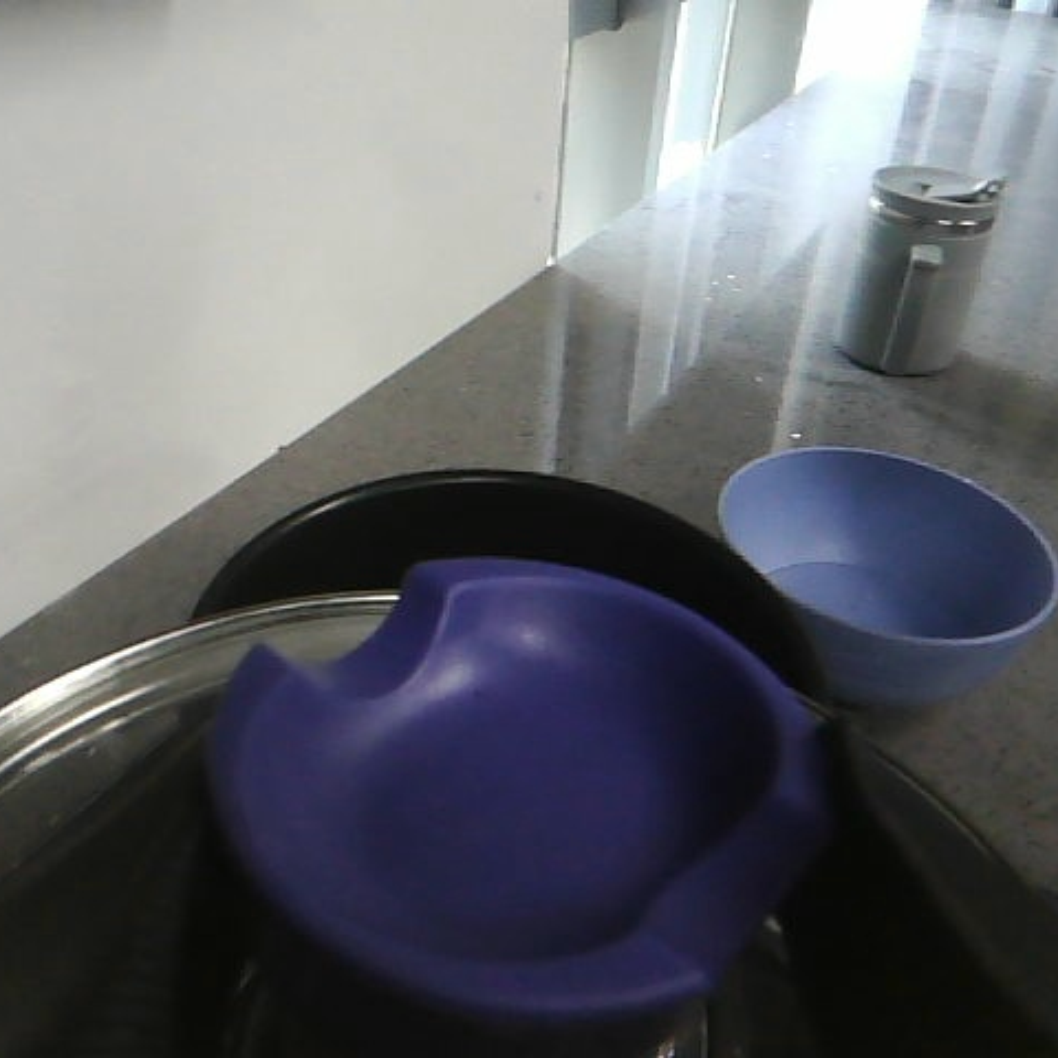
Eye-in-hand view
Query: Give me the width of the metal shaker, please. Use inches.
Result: 3.0 inches
